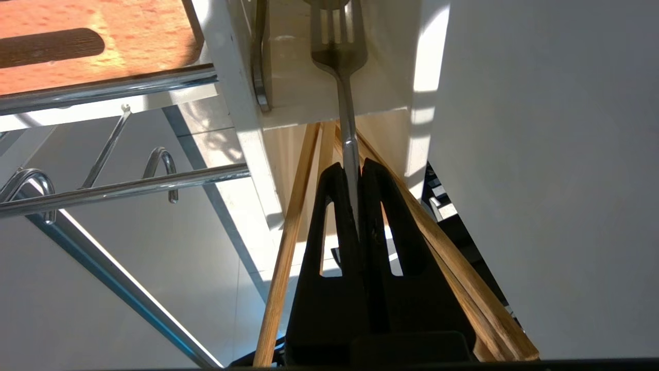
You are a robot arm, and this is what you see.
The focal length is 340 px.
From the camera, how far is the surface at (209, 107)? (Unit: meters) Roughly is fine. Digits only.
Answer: 0.78
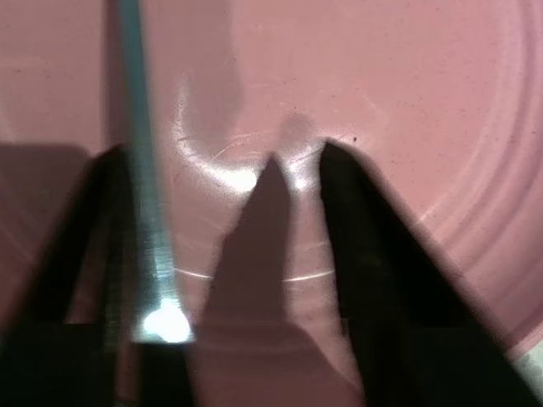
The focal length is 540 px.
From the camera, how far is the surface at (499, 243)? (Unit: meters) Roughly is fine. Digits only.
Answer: 0.15
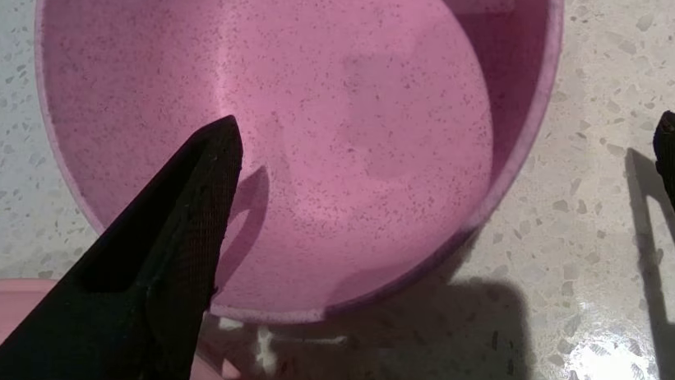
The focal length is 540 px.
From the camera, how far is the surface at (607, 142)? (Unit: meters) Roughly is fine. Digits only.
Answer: 0.15
